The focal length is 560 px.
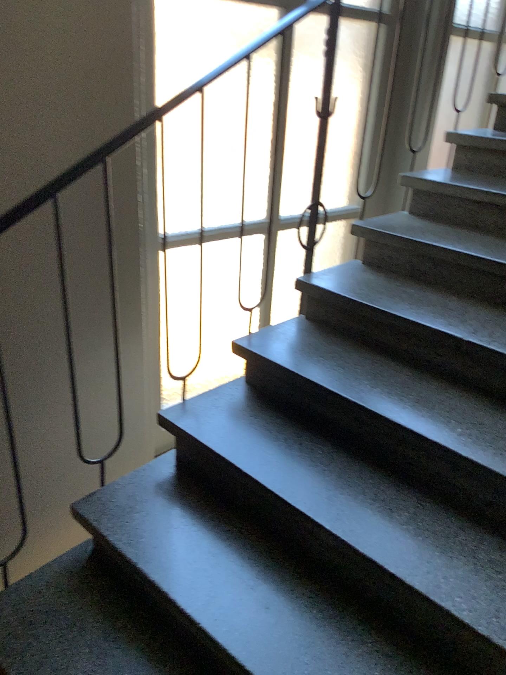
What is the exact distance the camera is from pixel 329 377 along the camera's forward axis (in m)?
1.67

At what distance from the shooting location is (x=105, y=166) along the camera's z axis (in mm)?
1680

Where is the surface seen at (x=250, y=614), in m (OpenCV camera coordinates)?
(0.00, 0.65, 1.28)

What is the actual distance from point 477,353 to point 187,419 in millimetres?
887

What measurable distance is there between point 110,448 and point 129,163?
1.03m

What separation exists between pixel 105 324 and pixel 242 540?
2.78ft

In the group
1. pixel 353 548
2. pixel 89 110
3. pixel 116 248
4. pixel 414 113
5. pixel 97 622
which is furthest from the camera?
pixel 414 113

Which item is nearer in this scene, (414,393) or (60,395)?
(414,393)

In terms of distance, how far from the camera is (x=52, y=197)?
1.54 m

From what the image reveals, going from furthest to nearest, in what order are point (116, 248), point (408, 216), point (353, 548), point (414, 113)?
point (414, 113)
point (408, 216)
point (116, 248)
point (353, 548)

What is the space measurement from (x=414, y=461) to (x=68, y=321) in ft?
3.70

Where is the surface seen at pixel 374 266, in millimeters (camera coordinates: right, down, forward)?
(467, -244, 2139)

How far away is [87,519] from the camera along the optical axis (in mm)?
1509

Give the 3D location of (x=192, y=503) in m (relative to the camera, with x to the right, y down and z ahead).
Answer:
(-0.17, 0.49, 1.59)

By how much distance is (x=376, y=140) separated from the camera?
100 inches

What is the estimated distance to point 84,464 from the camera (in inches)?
80.0

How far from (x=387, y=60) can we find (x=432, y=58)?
1.04 ft

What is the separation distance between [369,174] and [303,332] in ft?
3.55

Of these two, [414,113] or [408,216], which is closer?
[408,216]

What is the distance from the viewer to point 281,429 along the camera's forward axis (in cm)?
169

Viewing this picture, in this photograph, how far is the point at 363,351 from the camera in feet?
6.08

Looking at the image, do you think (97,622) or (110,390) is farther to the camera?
(110,390)

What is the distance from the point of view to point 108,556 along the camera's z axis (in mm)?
1481
